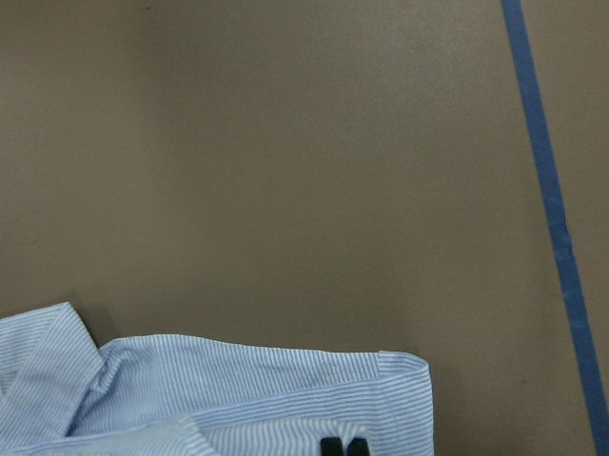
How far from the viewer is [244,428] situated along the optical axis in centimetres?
23.4

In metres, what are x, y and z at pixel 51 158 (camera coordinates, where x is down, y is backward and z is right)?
(-0.046, -0.296, -0.171)

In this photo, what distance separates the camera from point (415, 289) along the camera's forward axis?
25.3 cm

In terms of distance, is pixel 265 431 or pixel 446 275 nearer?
pixel 265 431

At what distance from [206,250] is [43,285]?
0.119m

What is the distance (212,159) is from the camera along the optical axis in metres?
0.275

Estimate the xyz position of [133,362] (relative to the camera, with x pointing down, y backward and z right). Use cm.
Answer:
(8.6, -27.7, -10.8)

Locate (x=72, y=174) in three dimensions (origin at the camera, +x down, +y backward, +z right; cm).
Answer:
(-3.5, -29.3, -15.5)

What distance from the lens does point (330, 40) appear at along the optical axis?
0.870 feet

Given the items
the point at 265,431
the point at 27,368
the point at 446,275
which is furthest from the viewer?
the point at 27,368

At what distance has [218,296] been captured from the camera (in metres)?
0.271

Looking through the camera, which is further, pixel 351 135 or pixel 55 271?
pixel 55 271

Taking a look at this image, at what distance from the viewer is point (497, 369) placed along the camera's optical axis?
0.798 feet

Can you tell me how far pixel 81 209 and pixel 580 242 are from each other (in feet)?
0.992

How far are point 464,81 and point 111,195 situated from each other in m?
0.229

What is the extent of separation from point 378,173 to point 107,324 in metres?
0.198

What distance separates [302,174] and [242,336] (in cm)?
10.5

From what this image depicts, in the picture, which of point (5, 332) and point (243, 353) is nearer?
point (243, 353)

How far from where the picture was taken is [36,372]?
0.290m

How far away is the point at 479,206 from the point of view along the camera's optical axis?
24.7 cm

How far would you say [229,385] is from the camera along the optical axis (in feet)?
0.864

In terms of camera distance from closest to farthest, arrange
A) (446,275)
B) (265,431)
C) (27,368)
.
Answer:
(265,431)
(446,275)
(27,368)

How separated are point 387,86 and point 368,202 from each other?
69 mm
